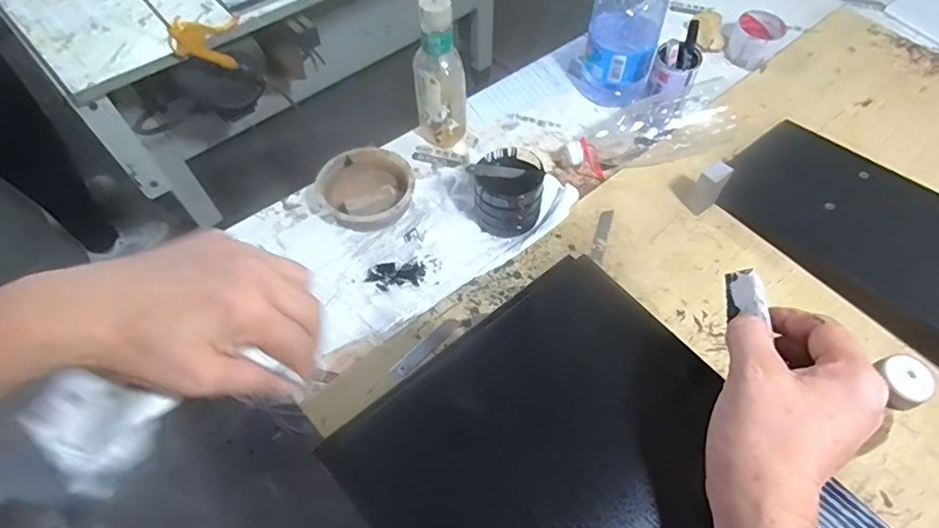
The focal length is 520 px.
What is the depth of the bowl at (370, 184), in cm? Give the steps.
Edges: (314, 186), (414, 186)
True size ≈ 13.8 cm
Size in the image = 414 - 314 = 100 px
Distance from the camera = focal length × true size / size in the image = 520 × 13.8 / 100 = 71.8 cm
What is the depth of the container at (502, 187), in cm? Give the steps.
Edges: (506, 147), (506, 238)
True size ≈ 12.1 cm
Size in the image = 238 - 147 = 91 px
Distance from the camera = focal length × true size / size in the image = 520 × 12.1 / 91 = 69.1 cm
